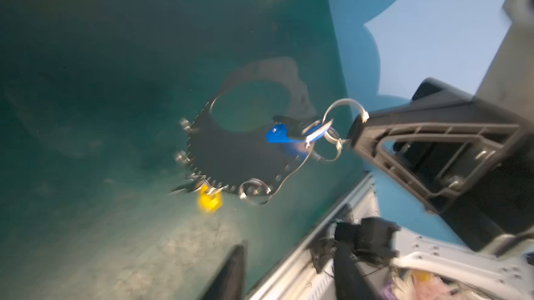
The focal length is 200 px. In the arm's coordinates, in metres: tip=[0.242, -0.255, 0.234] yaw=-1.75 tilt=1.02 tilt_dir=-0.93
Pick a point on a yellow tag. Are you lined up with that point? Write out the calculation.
Yellow tag: pixel (210, 201)
Going straight down, the gripper lands at: (143, 215)
Offset right in the picture: about 0.080 m
Offset up in the picture: about 0.011 m
Picture right, in the arm's axes = (cos(yaw), sin(yaw)) = (cos(-1.75), sin(-1.75)) = (-0.178, -0.984)
Picture up, in the arm's axes = (-sin(yaw), cos(yaw)) = (0.984, -0.178)
Move = offset right * picture right + offset up * picture up = 0.080 * (-0.178, -0.984) + 0.011 * (0.984, -0.178) = (-0.003, -0.081) m
New position = tip + move = (0.242, -0.255) + (-0.003, -0.081) = (0.239, -0.336) m
Length of the move = sqrt((-0.003)^2 + (-0.081)^2) = 0.081 m
Lined up (within 0.02 m)? 0.081 >= 0.02, so no
